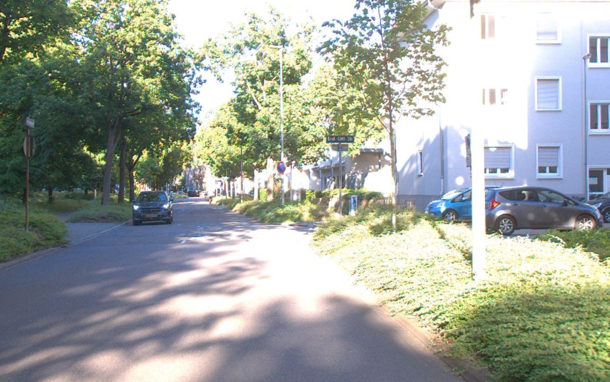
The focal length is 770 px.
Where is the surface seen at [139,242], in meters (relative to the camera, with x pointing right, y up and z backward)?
(-4.93, -1.46, -22.55)

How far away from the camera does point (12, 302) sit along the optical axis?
10.8 meters

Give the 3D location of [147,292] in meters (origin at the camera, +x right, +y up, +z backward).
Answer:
(-2.39, -1.46, -11.47)

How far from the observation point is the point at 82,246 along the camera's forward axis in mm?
21735

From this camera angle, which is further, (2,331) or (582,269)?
(2,331)

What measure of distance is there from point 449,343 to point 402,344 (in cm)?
53

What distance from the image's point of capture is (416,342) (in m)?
7.91

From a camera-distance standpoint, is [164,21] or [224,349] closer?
[224,349]

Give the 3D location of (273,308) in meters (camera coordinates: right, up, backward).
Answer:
(-0.41, -1.47, -10.02)

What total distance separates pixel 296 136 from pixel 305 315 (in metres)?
31.1

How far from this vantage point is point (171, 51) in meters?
44.2

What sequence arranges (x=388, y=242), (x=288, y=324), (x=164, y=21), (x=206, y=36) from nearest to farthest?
(x=288, y=324), (x=388, y=242), (x=164, y=21), (x=206, y=36)

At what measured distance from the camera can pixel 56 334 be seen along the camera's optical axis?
8.18m

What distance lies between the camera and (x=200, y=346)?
296 inches

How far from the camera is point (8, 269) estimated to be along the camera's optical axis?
15.6 meters

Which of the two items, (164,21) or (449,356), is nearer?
(449,356)

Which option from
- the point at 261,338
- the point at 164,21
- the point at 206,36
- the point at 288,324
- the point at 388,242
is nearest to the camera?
the point at 261,338

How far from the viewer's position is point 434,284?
9195mm

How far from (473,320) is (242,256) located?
426 inches

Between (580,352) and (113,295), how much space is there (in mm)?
7585

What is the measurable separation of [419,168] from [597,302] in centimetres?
3749

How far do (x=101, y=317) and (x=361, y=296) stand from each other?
12.9ft

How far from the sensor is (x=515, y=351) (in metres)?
6.03
